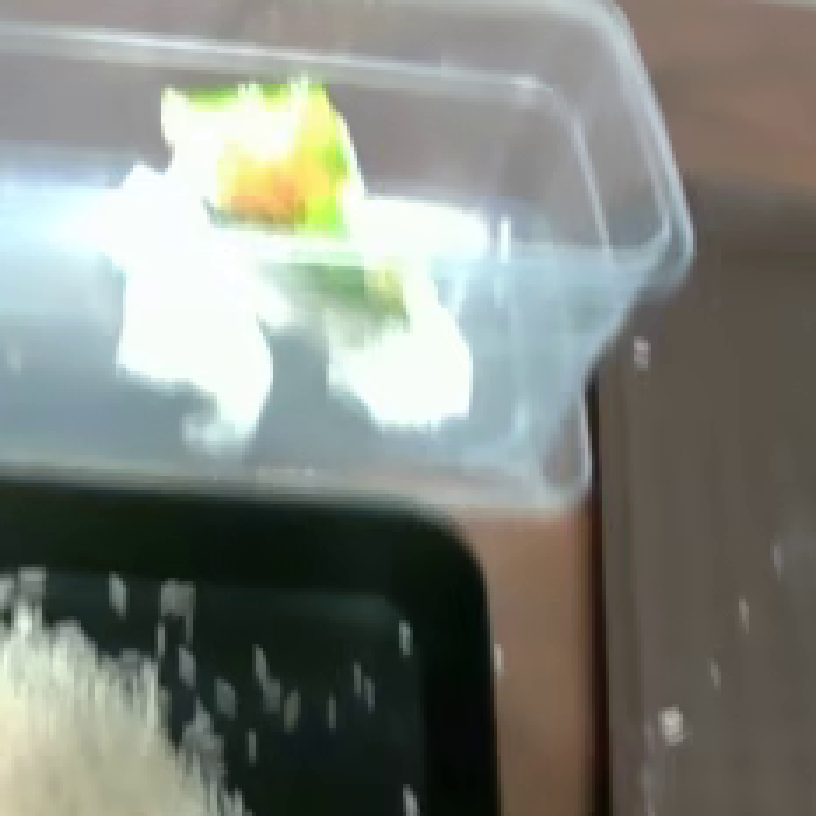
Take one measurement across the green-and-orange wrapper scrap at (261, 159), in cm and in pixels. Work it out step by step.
Actual span ~ 6.1 cm
Opposite edges: (172, 167), (350, 153)
Apparent span = sqrt((350 - 172)**2 + (167 - 153)**2) = 179 px
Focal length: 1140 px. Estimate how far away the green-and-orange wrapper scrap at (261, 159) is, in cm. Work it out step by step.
Depth = focal length * actual span / apparent span = 1140 * 6.1 / 179 = 38.8 cm
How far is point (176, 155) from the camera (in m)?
0.39
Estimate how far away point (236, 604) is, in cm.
33.8
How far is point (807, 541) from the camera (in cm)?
37.7
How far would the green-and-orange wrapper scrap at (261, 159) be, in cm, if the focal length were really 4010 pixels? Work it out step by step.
Depth = focal length * actual span / apparent span = 4010 * 6.1 / 179 = 136.7 cm
